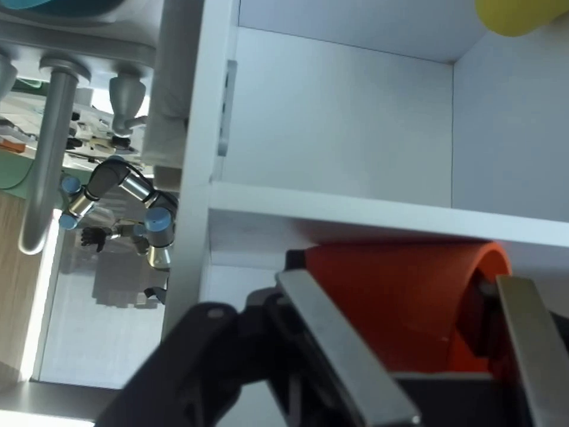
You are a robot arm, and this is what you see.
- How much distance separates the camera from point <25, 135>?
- 218.0 cm.
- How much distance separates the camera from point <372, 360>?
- 8.8 cm.
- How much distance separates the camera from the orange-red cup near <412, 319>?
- 14.7 cm.
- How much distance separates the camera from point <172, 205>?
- 182.1 cm.
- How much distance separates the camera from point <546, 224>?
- 15.8 cm.
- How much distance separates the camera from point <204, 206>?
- 13.3 cm.
